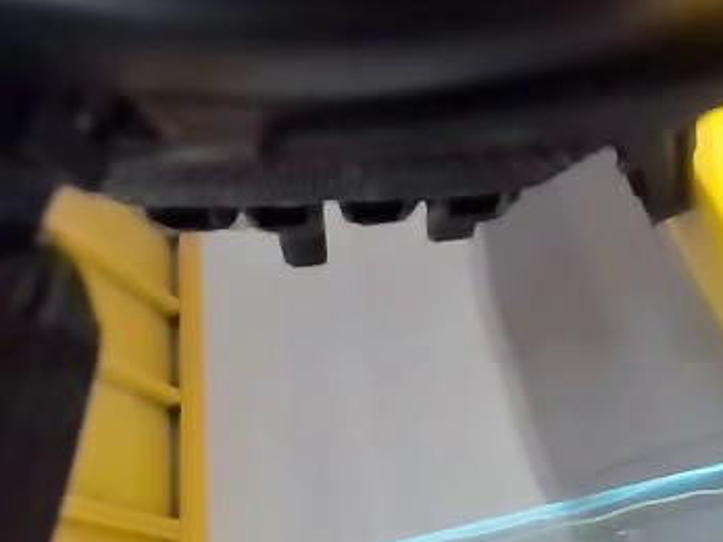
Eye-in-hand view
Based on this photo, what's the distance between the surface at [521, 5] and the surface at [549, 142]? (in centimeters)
1.6 centimeters.
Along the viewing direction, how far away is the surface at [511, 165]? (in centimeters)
7.7 centimeters.
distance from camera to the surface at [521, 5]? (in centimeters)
6.1 centimeters.
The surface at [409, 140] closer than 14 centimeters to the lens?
Yep.
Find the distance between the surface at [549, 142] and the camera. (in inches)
2.8 inches.
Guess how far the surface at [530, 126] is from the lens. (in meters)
0.068 meters.
